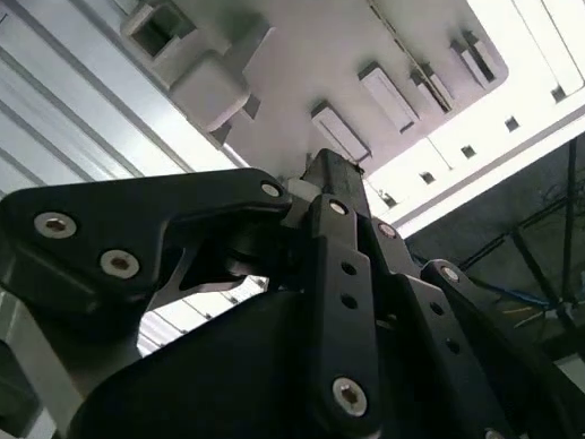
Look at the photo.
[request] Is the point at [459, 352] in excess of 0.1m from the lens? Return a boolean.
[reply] False
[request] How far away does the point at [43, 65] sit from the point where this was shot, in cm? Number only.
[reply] 35.1
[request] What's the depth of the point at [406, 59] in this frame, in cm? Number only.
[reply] 32.4
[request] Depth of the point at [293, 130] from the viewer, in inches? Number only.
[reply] 14.2
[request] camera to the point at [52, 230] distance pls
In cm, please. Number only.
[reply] 7.2
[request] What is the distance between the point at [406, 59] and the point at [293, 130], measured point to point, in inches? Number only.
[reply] 4.0
